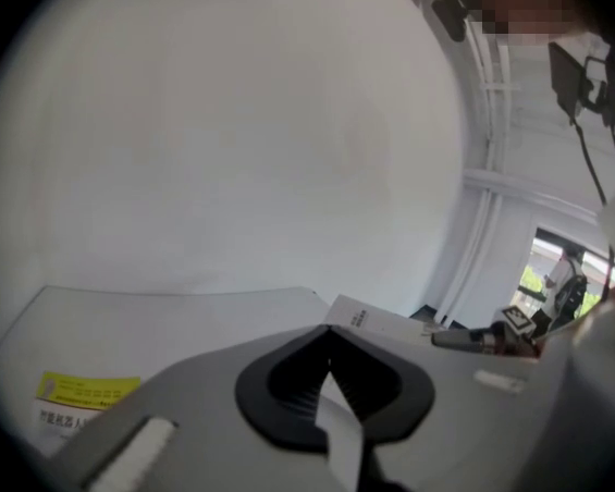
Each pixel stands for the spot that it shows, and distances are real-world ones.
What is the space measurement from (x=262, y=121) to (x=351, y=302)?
17.00 inches

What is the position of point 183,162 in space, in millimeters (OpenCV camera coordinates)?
(-241, -160, 262)

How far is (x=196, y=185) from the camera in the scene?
29.1 centimetres

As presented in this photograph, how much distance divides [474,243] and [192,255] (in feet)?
7.196

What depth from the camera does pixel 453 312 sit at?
4.515ft

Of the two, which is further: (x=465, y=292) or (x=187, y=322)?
(x=465, y=292)

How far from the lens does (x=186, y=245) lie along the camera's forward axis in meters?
0.318

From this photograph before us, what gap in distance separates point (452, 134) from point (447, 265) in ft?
4.524

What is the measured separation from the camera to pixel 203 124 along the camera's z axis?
252 mm

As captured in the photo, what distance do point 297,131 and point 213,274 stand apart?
39.3cm

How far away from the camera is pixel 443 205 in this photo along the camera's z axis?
3.303 ft

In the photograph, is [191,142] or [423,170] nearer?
[191,142]

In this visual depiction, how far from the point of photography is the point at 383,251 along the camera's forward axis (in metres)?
0.721

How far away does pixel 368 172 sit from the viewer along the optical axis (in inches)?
19.82

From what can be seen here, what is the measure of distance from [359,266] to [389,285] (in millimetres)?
384

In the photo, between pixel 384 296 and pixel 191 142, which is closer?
pixel 191 142

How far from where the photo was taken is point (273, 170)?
1.170ft

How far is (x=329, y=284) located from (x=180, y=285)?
1.510 ft

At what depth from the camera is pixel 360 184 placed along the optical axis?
0.504m

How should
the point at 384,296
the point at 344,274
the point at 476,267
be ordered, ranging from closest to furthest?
the point at 344,274 < the point at 384,296 < the point at 476,267

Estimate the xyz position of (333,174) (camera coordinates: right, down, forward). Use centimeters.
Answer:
(7.1, -20.2, 43.9)

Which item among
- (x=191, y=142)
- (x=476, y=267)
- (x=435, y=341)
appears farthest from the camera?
(x=476, y=267)

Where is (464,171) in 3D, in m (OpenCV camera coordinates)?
(1.561, -0.781, 1.158)
